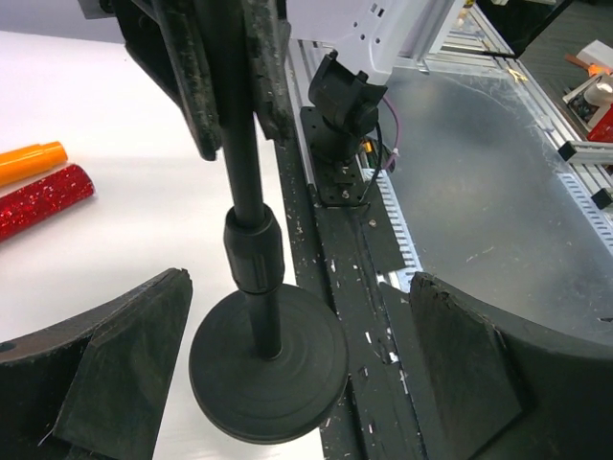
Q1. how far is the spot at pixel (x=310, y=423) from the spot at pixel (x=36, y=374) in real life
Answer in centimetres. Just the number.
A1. 19.8

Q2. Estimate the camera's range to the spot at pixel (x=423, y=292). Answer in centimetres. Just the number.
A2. 13.2

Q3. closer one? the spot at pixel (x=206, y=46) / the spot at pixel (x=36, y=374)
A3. spot at pixel (x=36, y=374)

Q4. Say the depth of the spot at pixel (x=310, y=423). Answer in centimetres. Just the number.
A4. 23.1

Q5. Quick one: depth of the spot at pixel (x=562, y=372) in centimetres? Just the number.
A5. 6.2

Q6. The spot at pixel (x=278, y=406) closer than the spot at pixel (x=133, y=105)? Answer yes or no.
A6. Yes

